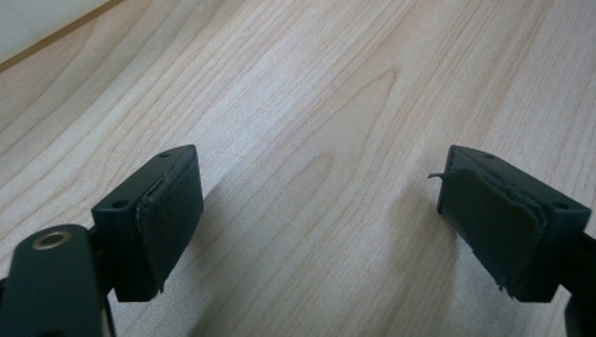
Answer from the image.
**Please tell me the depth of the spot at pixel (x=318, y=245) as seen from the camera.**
9.7 cm

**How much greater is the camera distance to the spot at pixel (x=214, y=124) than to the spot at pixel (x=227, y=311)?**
2.6 cm

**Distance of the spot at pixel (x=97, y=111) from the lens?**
11.7 cm

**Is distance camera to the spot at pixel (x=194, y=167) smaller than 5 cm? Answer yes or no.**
No

